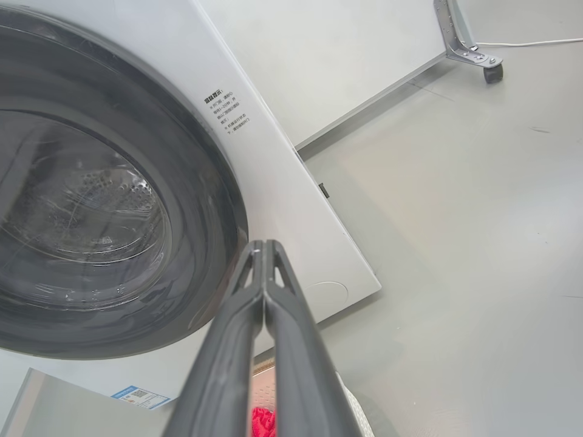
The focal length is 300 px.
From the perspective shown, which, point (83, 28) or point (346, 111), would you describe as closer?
point (83, 28)

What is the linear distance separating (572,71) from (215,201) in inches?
36.10

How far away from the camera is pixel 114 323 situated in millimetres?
460

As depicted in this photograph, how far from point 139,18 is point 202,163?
142 mm

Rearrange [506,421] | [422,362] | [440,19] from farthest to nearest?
[440,19] > [422,362] > [506,421]

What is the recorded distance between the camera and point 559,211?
53.6 centimetres

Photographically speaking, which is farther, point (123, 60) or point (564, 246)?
point (564, 246)

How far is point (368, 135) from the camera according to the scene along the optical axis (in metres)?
1.080

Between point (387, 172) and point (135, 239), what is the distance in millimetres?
691

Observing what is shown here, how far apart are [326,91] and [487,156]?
51.8cm

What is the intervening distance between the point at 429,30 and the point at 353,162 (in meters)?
0.429

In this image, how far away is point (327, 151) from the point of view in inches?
46.02

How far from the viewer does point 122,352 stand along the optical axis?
0.477m

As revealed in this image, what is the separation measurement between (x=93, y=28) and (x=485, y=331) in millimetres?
624

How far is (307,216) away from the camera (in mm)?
435

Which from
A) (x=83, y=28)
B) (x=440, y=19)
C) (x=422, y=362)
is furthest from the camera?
(x=440, y=19)

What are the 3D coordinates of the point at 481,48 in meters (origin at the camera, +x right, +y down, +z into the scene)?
(0.617, -0.550, 1.028)

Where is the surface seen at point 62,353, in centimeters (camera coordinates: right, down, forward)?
(-38.4, 22.5, 45.7)

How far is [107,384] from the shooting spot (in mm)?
564

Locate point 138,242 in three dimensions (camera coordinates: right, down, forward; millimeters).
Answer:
(-236, 37, 445)

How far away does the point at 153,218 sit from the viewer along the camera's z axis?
0.422 meters

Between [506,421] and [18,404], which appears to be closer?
[506,421]

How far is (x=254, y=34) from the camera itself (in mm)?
878
